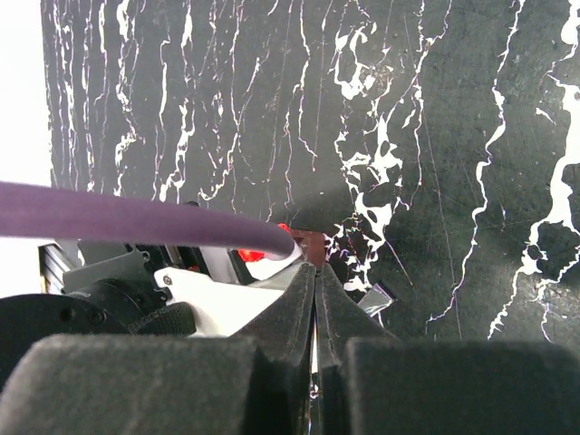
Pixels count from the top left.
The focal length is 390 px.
<question>What's the depth to point (x=342, y=51), in inches? Answer in JSON.</question>
<answer>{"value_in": 9.7}</answer>
<question>What's farther from the viewpoint: point (x=396, y=256) or point (x=206, y=175)? Answer in JSON.</question>
<answer>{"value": "point (x=206, y=175)"}</answer>
<question>How far from the camera would you say point (x=361, y=24) is, in inches? Answer in JSON.</question>
<answer>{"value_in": 9.3}</answer>
<question>I'd like the distance from the camera to point (x=245, y=48). Use inches. Answer in JSON.</question>
<answer>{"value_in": 12.2}</answer>
<question>how far point (x=184, y=197) from point (x=396, y=256)
Use inches. Answer in JSON.</question>
<answer>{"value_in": 9.4}</answer>
